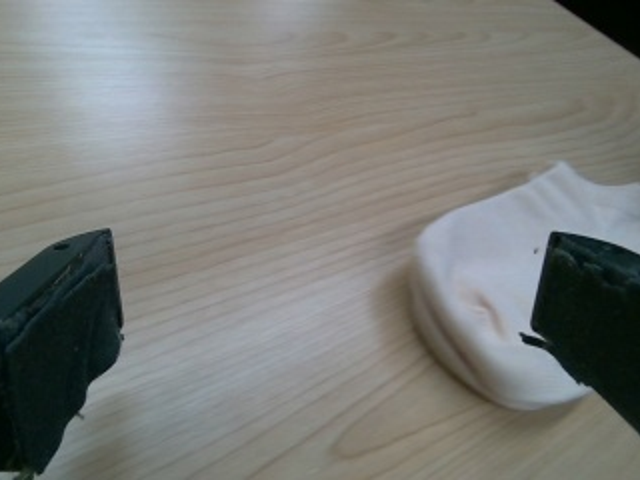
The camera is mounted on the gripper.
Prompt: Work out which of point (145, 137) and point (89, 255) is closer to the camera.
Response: point (89, 255)

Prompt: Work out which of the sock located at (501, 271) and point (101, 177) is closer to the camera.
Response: point (101, 177)

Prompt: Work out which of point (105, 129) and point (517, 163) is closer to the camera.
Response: point (105, 129)

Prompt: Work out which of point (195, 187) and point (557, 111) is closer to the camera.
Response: point (195, 187)

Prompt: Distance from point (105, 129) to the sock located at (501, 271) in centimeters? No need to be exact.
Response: 18

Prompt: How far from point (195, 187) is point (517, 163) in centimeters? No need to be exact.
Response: 20

